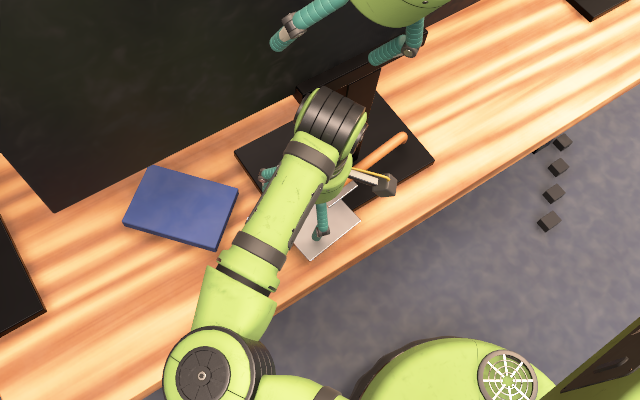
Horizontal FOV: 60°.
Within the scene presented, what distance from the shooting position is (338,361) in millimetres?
1464

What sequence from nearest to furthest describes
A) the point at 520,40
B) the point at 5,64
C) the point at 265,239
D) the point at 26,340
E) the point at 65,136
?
the point at 5,64 < the point at 65,136 < the point at 265,239 < the point at 26,340 < the point at 520,40

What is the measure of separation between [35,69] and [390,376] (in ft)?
3.394

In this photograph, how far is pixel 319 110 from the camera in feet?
1.848

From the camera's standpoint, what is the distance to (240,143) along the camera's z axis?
0.876 m

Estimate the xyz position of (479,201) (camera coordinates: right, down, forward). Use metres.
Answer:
(0.490, 0.005, 1.704)

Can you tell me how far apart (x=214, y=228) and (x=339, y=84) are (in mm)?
289

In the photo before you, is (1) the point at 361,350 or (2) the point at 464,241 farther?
(2) the point at 464,241

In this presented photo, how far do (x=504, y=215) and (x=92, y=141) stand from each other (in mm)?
1426

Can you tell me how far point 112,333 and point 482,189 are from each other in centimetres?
127.7

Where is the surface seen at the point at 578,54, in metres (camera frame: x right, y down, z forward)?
(0.470, -0.264, 1.009)

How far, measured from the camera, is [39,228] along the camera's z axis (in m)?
0.790

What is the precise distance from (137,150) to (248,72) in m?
0.131

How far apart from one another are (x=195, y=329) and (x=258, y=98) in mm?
244

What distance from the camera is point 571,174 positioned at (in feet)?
5.812

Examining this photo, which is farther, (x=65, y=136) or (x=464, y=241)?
(x=464, y=241)

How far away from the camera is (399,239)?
5.347 feet

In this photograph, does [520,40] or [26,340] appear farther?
[520,40]

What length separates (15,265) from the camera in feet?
2.459

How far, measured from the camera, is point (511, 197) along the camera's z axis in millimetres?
1719

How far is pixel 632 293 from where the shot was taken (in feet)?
5.277

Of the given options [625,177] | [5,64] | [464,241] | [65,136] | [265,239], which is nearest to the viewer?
[5,64]

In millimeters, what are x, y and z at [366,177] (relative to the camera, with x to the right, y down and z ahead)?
(59, -28, 699)
